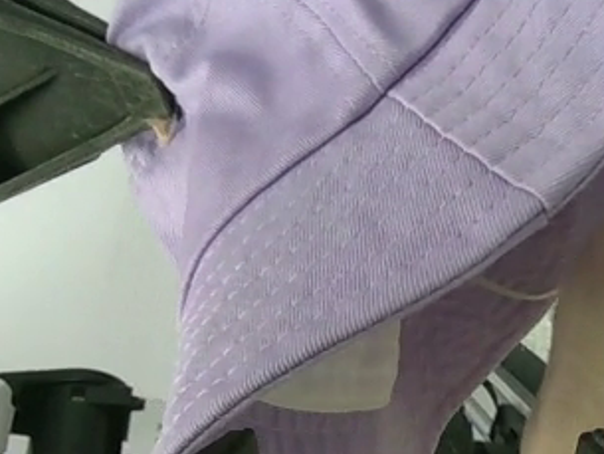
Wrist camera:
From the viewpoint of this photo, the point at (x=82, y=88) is 23.8 cm away.
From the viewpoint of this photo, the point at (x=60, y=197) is 84.8 cm away.
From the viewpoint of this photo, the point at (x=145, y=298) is 88.7 cm away.
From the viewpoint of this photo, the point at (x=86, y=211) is 85.4 cm away.
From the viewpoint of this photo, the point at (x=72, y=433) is 53.1 cm away.
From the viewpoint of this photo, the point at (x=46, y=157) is 25.4 cm away.
